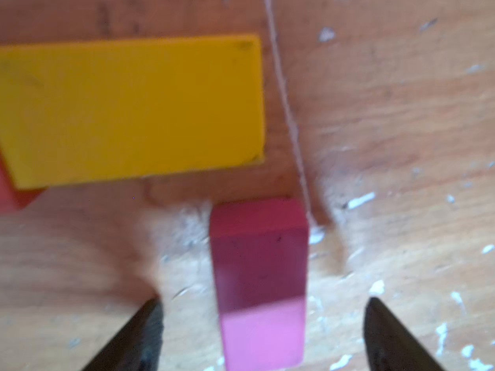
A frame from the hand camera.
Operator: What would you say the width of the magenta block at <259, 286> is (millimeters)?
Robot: 27 mm
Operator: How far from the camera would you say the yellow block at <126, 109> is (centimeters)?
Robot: 5.8 cm
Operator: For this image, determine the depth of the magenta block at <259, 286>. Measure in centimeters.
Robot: 7.8 cm
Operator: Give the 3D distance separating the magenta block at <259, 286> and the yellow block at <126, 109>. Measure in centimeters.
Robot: 5.7 cm
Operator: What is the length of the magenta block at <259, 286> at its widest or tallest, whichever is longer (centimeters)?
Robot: 5.9 cm
